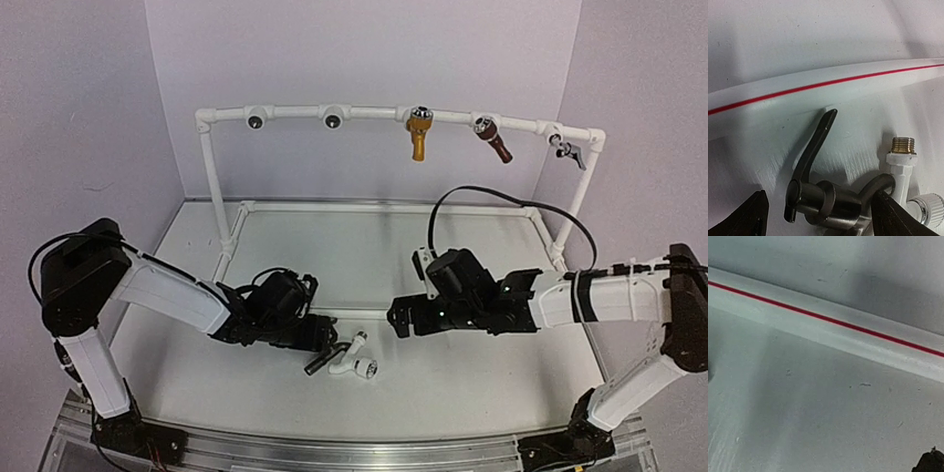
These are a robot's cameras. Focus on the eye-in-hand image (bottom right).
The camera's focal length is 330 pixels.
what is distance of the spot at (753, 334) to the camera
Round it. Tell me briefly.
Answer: Depth: 0.21 meters.
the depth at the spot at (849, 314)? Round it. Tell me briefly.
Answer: Its depth is about 0.18 meters.
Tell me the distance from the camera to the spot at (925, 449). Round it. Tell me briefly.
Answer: It's 0.19 meters away.
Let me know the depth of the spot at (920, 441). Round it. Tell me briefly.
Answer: 0.19 meters or so.
